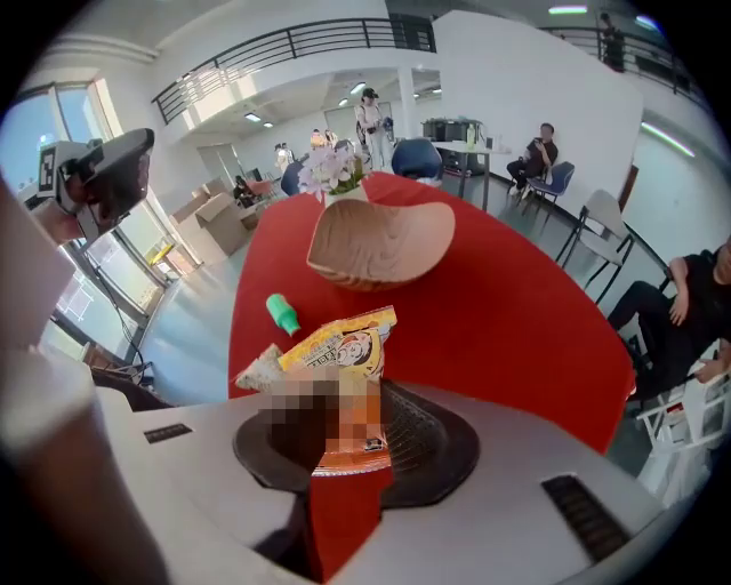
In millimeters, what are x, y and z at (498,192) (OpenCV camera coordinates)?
(2183, -1634, 2103)

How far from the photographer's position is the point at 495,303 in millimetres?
238

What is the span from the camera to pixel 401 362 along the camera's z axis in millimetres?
212

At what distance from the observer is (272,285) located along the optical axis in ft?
1.133

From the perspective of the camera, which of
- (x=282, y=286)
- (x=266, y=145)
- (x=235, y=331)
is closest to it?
(x=235, y=331)

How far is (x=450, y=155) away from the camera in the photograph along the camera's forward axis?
2575 millimetres

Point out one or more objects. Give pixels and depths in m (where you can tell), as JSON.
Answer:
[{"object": "orange-yellow snack packet", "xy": [339, 342]}, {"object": "wooden bowl", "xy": [376, 247], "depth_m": 0.340}]

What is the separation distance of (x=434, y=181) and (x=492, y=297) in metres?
1.408

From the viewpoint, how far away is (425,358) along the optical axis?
21.0cm

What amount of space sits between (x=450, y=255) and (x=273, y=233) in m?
0.521

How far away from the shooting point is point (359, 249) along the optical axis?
1.124ft

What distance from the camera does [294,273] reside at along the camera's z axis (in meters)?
0.357

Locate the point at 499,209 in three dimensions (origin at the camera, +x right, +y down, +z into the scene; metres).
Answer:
(1.800, -1.112, 1.778)

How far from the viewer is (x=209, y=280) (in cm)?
186.4

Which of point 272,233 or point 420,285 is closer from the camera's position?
point 420,285

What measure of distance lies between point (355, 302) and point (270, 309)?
14.3 cm

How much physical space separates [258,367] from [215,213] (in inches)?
106.42

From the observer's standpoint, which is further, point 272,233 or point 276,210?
point 276,210
